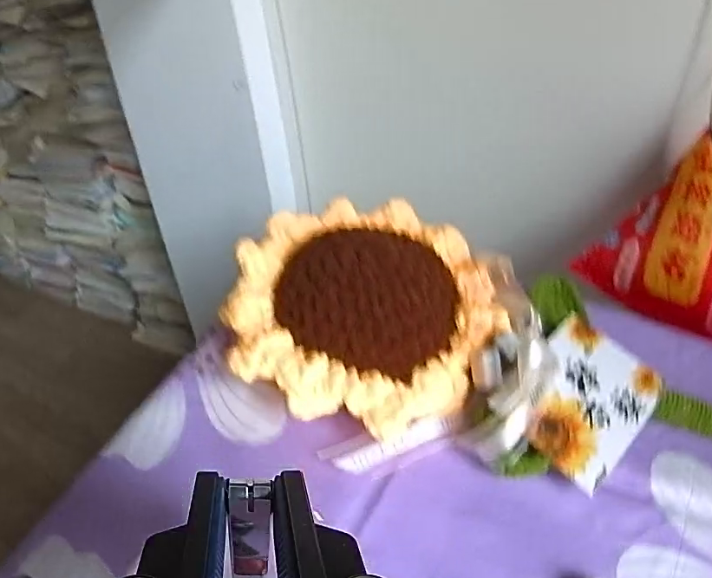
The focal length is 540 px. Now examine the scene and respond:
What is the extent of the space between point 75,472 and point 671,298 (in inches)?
40.21

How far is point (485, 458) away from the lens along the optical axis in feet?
0.996

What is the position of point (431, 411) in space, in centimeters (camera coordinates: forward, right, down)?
(33.4, 5.0, 7.6)

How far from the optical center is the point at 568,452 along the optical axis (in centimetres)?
30.1

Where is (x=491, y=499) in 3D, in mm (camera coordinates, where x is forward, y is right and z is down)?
(305, 88, 125)

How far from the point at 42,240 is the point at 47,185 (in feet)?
0.699

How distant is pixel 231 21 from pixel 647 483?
1.996ft

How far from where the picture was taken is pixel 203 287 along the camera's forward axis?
2.928 ft

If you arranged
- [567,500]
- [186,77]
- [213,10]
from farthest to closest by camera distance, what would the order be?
1. [186,77]
2. [213,10]
3. [567,500]

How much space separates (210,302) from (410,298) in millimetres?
633

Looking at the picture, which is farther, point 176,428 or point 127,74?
point 127,74

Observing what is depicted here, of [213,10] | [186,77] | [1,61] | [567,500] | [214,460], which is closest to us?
[567,500]

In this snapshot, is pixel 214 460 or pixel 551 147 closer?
pixel 214 460

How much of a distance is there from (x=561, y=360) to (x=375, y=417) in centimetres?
14.0

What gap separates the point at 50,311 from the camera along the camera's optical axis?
129.8 centimetres

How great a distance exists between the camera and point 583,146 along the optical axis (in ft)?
1.829

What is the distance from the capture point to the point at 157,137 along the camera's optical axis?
2.372ft

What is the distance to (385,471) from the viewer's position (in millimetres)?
324

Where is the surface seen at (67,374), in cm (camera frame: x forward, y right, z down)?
(110.9, -67.2, 19.4)

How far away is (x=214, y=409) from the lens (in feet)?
1.211

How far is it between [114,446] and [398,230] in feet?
0.860

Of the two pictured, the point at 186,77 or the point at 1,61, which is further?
the point at 1,61

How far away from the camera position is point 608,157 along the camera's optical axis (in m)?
0.551
